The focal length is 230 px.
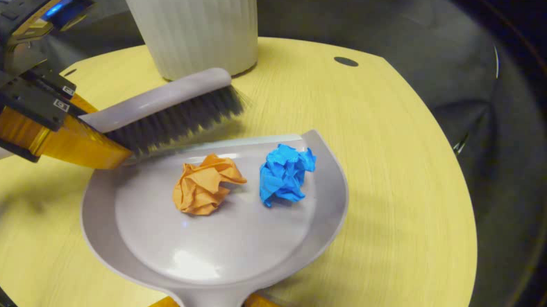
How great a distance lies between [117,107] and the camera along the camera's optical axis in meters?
0.153

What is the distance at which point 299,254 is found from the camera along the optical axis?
0.150 meters

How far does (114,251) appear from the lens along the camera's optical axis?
0.117 meters

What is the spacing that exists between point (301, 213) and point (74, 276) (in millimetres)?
235

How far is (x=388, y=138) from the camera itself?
288 mm

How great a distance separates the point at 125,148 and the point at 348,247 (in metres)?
0.221

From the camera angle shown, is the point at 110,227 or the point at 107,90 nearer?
the point at 110,227

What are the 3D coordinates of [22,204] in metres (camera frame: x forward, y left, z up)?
(0.173, 0.361, -0.056)

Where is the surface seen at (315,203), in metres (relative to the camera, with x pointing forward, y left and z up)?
(0.188, -0.037, -0.045)

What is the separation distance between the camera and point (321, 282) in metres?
0.158

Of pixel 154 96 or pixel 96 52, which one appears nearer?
pixel 154 96

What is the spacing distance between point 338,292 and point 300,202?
0.094 m

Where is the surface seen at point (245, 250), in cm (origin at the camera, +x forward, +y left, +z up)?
(15.6, 1.9, -8.2)

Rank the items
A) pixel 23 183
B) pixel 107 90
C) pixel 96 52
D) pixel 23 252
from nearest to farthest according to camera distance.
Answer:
pixel 23 252 < pixel 23 183 < pixel 107 90 < pixel 96 52

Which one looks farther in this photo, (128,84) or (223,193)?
(128,84)

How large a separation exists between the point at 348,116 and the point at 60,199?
0.404 meters

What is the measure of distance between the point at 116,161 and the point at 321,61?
43.3 cm

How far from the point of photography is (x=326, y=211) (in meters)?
0.170

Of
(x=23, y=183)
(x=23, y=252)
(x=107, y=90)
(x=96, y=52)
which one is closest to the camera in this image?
(x=23, y=252)

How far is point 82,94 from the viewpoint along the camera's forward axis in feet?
1.232

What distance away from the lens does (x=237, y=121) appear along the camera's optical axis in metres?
0.286

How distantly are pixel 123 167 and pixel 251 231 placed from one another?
5.57 inches

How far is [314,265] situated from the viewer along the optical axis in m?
0.168
